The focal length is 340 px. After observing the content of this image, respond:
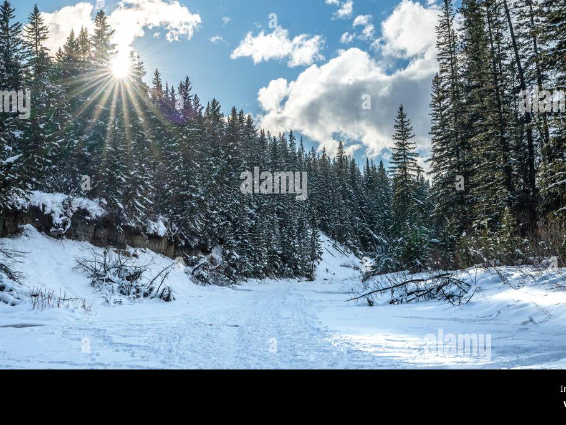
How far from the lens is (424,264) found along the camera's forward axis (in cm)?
2132

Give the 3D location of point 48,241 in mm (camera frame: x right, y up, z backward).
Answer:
(-10482, -1280, -14769)

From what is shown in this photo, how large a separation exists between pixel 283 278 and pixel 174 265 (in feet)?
79.9

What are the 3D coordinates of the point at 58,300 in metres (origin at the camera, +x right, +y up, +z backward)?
(-5.82, -2.28, -8.58)

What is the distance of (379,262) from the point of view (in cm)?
3822

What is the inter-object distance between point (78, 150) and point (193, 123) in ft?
37.8

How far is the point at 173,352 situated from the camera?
445 centimetres

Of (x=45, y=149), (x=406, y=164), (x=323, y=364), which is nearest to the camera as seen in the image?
(x=323, y=364)

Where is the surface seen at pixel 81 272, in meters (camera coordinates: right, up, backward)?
(-7.99, -2.36, -13.10)

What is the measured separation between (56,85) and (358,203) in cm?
6279

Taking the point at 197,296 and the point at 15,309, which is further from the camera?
the point at 197,296

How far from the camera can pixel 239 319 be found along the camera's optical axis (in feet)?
25.9

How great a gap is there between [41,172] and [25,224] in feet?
17.1

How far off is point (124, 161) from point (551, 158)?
24.6 metres

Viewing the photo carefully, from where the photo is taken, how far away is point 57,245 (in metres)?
14.9

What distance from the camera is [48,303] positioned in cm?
824

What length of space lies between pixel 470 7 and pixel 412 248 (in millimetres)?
18249

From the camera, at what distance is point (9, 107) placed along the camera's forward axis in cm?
1851

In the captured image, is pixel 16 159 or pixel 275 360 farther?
pixel 16 159

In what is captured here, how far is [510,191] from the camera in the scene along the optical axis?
20415 mm

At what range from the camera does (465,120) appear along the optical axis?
26.3 m

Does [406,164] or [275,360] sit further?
[406,164]
